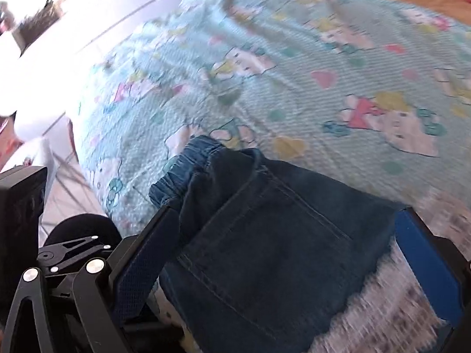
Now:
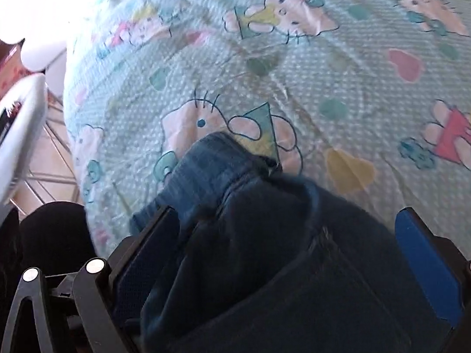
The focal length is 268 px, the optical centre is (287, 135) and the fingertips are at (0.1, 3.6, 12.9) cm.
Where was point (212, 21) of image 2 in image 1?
[190, 76]
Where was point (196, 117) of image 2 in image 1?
[188, 134]
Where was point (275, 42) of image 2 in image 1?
[235, 83]
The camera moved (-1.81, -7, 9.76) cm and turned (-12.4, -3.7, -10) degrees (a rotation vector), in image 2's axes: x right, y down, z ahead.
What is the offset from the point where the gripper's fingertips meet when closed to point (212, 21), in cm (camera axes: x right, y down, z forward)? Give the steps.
Same point in image 1: (190, 76)
Lens distortion: too large to triangulate
Depth by eye ~ 27.7 cm
Right of the camera ~ -8.5 cm
Down from the camera ~ -13.0 cm
From the fingertips = (right, down, depth) - fingertips = (-8.5, -13.0, 27.7) - (0.1, 3.6, 12.9) = (-8.6, -16.6, 14.8) cm
If I closed now, would that point be between the fingertips? no
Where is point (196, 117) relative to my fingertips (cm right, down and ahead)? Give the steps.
Same point in image 1: (188, 134)
Lens distortion: small
With the camera's turn undone = (188, 134) rotated by (12.4, 3.7, 10) degrees = (211, 60)
Parallax in y = 60 - 117 = -57 px
Pixels from centre = 60 - 135 = -75 px
Depth = (focal length * move down - pixels from centre * move ahead) / parallax = (268 * (-7) - (-75) * 9.76) / (-57) = (-1876 - (-732)) / (-57) = -1144 / (-57) = 20.1 cm
Right of the camera ~ -7.2 cm
Down from the camera ~ -1.4 cm
From the fingertips = (right, down, depth) - fingertips = (-7.2, -1.4, 20.1) - (0.1, 3.6, 12.9) = (-7.3, -5.0, 7.2) cm
If I closed now, would that point be between the fingertips? no
